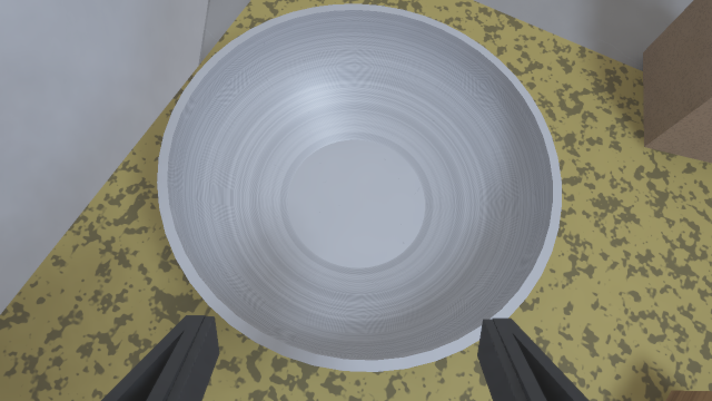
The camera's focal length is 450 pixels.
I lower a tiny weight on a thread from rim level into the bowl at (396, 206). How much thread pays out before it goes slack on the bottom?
about 54 millimetres

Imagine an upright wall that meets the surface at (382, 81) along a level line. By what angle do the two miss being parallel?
about 50°

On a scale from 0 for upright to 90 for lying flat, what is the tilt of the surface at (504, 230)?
about 41°

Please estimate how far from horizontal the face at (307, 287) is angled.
about 32°

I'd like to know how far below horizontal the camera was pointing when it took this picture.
about 68°

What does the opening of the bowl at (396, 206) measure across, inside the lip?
about 180 millimetres

